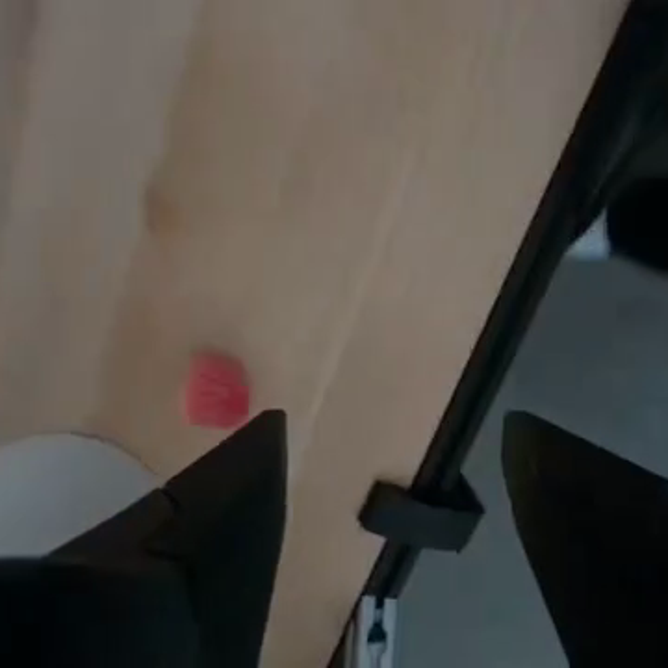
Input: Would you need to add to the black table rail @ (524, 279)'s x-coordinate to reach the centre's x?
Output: no
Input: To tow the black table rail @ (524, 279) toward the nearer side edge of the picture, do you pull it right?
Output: yes
